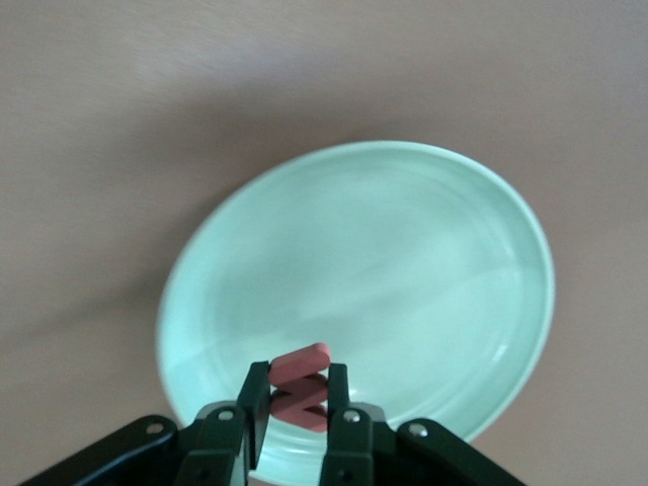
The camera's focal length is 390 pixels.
estimated 3D distance, the surface at (289, 429) to the surface at (281, 335) = 6.0 centimetres.
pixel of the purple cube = Not in this picture.
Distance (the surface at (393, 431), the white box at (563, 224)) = Not in this picture.
measured depth of the green plate at (405, 254) = 20.2 centimetres.
